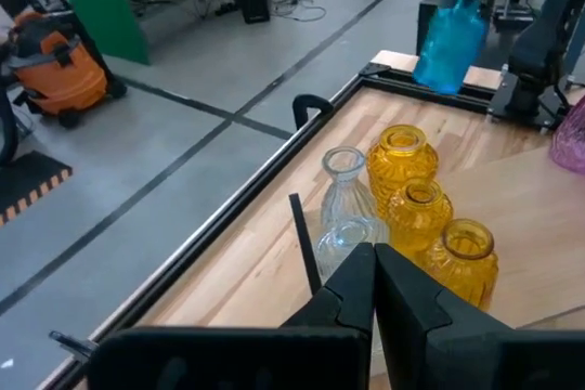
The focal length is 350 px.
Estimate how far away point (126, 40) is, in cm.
289.3
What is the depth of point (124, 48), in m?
2.951
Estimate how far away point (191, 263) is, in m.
0.557
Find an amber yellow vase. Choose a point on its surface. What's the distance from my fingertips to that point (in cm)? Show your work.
Where the fingertips would meet: pixel (377, 259), depth ≈ 11.0 cm
Amber yellow vase: pixel (458, 260), depth ≈ 25.0 cm
Ahead = object depth − fingertip depth = 25.0 − 11.0 = 14.0 cm
Right of the fingertips ≈ 7.1 cm
Down from the fingertips ≈ 2.6 cm
Distance = √(ahead² + right² + down²) = √(14.0² + 7.1² + 2.6²) = 15.9 cm
